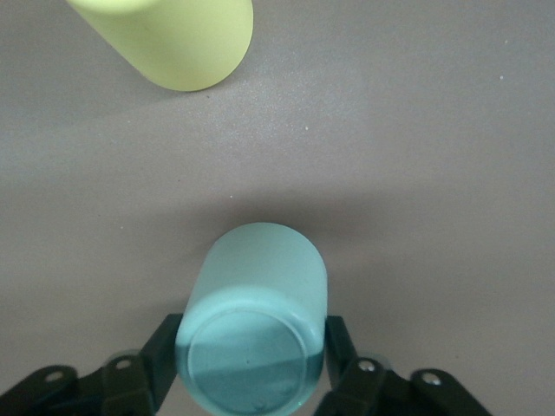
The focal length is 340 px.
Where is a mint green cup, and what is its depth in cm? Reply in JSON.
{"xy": [249, 340], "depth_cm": 12.2}
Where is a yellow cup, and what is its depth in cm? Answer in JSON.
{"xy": [186, 45], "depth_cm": 14.0}
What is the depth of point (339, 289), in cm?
20.1
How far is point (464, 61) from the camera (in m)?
0.182
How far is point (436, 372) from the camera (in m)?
0.105
